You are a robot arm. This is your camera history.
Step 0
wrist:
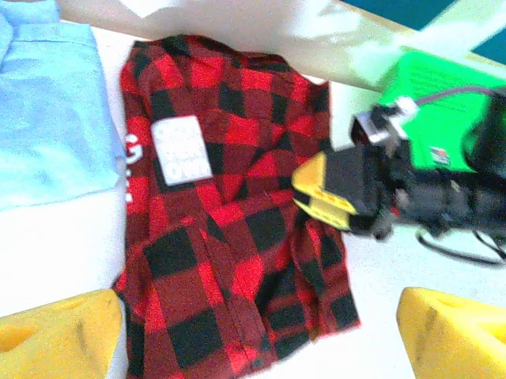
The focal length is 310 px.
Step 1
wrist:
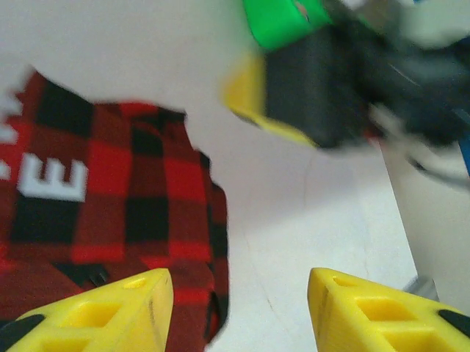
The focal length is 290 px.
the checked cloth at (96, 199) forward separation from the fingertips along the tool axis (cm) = 11.3
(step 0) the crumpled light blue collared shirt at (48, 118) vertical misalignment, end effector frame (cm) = 0.9 up
